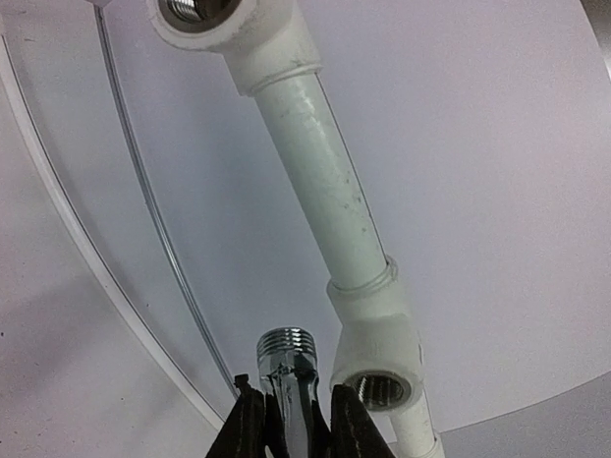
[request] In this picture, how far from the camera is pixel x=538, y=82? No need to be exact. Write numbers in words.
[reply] Four hundred forty-eight millimetres
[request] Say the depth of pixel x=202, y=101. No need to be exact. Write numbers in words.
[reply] Five hundred seventy-two millimetres
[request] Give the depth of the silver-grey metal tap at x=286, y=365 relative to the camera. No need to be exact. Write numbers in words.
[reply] Ninety-five millimetres
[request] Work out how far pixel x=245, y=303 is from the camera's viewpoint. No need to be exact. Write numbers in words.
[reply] Six hundred thirty-nine millimetres
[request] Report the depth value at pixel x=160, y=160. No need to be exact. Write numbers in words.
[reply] Six hundred twelve millimetres
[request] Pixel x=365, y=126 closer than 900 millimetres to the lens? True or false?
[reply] True
